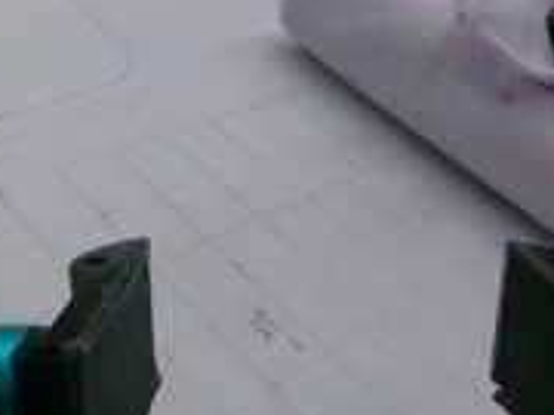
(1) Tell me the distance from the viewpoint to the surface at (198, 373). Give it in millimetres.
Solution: 153
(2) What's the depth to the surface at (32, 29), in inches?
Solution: 10.3
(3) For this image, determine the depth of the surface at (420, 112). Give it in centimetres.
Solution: 24.6
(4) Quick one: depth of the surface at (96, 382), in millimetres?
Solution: 73
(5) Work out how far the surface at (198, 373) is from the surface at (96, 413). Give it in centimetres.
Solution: 8.1
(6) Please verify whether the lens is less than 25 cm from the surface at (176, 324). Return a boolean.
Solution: True
